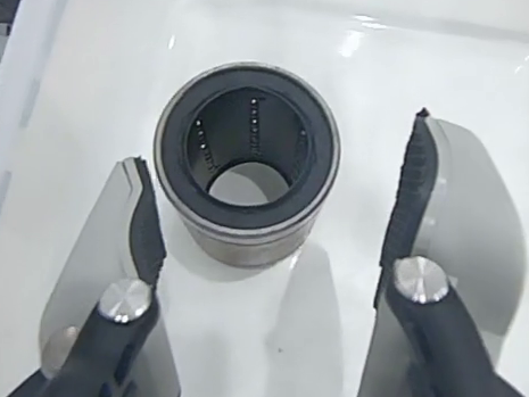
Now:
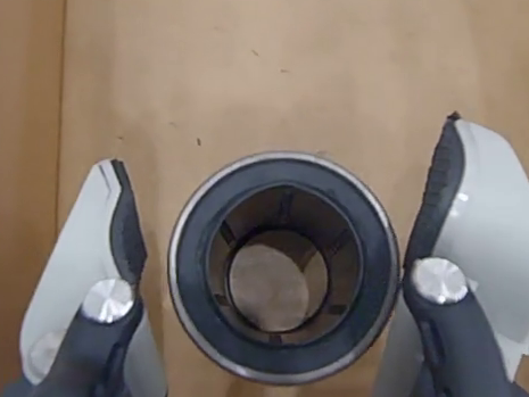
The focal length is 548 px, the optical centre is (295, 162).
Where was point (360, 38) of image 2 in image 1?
out of view
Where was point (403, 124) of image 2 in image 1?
out of view
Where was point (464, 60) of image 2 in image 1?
out of view
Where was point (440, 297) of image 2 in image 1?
on the gripper
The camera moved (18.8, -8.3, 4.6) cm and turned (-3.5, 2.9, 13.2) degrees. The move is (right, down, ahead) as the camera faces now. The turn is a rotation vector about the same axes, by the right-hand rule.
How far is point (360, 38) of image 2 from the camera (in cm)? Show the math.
In image 1: out of view, so can't triangulate
Depth ≈ 21.1 cm
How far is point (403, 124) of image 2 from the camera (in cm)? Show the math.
In image 1: out of view, so can't triangulate
Depth ≈ 20.3 cm
